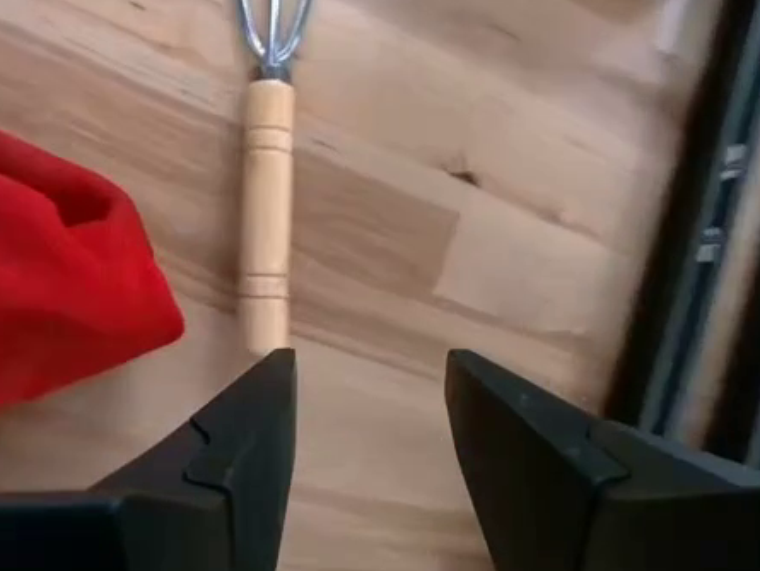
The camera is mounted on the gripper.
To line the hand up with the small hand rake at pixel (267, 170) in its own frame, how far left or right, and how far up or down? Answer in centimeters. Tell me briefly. It's 3.2 cm left and 2.2 cm up.
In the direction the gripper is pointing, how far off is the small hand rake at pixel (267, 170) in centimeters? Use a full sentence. The axial distance from the jaws to the small hand rake at pixel (267, 170) is 9.5 cm.
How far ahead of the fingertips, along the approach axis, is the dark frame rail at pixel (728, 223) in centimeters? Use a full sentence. The gripper's remaining advance to be level with the dark frame rail at pixel (728, 223) is 12.8 cm.
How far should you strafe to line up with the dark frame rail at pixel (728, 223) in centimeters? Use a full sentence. I need to move sideways to line up with the dark frame rail at pixel (728, 223), and the move is 15.8 cm right.
